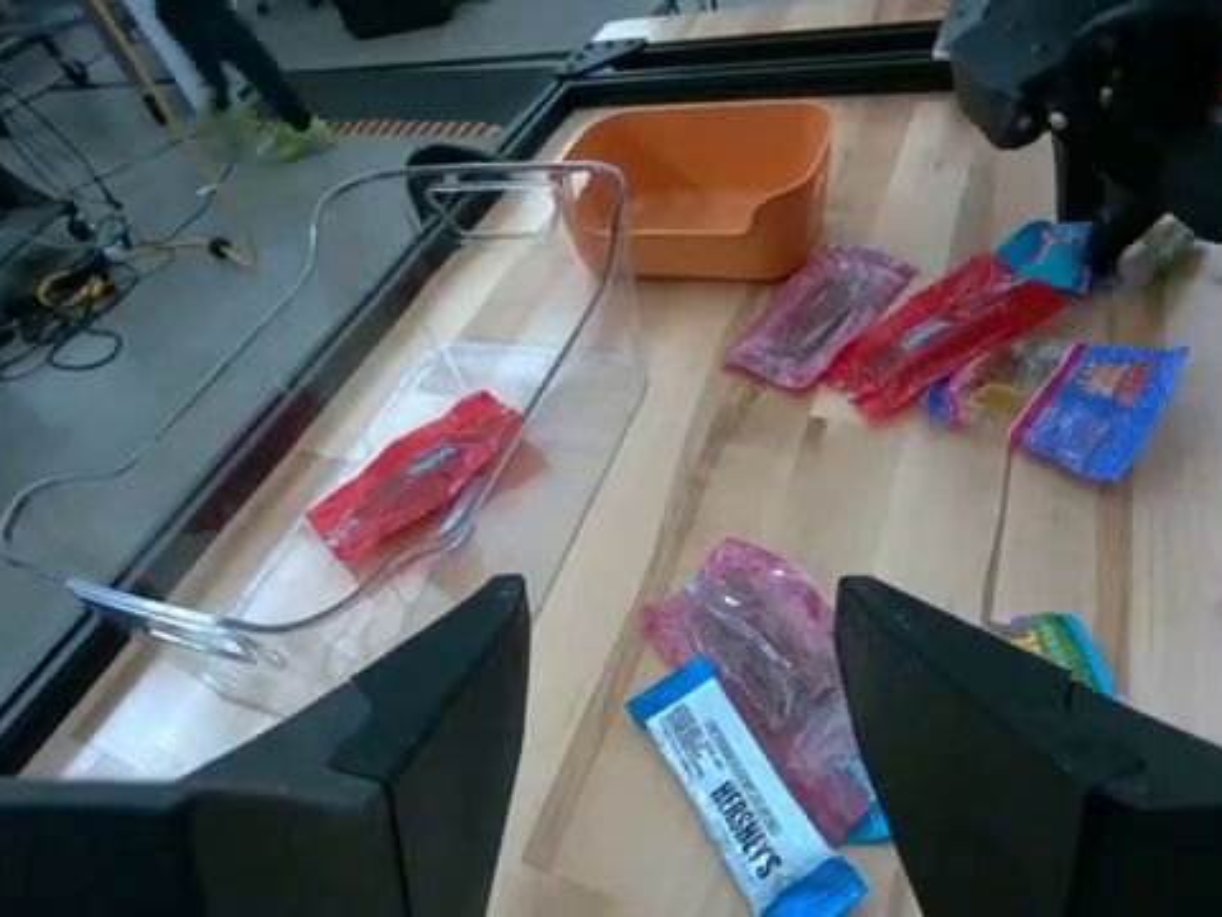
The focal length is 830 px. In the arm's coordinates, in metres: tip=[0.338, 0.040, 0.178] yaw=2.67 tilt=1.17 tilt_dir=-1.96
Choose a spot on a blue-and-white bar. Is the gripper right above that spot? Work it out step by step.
Blue-and-white bar: pixel (744, 775)
Spot straight below the gripper: below the image
Error right in the image ~ -0.001 m
Error up in the image ~ 0.057 m
Image right, in the arm's axes = (cos(yaw), sin(yaw)) = (cos(2.67), sin(2.67)) = (-0.891, 0.454)
Image up, in the arm's axes = (-sin(yaw), cos(yaw)) = (-0.454, -0.891)
Move = error right * image right + error up * image up = -0.001 * (-0.891, 0.454) + 0.057 * (-0.454, -0.891) = (-0.025, -0.051) m
Goal = tip + move = (0.338, 0.040) + (-0.025, -0.051) = (0.313, -0.011) m
Length of the move = sqrt((-0.025)**2 + (-0.051)**2) = 0.057 m
Lined up (within 0.02 m)? 0.057 >= 0.02, so no
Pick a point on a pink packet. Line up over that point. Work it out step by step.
Pink packet: pixel (770, 640)
Spot straight below the gripper: below the image
Error right in the image ~ 0.014 m
Error up in the image ~ 0.109 m
Image right, in the arm's axes = (cos(yaw), sin(yaw)) = (cos(2.67), sin(2.67)) = (-0.891, 0.454)
Image up, in the arm's axes = (-sin(yaw), cos(yaw)) = (-0.454, -0.891)
Move = error right * image right + error up * image up = 0.014 * (-0.891, 0.454) + 0.109 * (-0.454, -0.891) = (-0.062, -0.091) m
Goal = tip + move = (0.338, 0.040) + (-0.062, -0.091) = (0.276, -0.051) m
Length of the move = sqrt((-0.062)**2 + (-0.091)**2) = 0.110 m
Lined up before the move (within 0.02 m)? 0.110 >= 0.02, so no
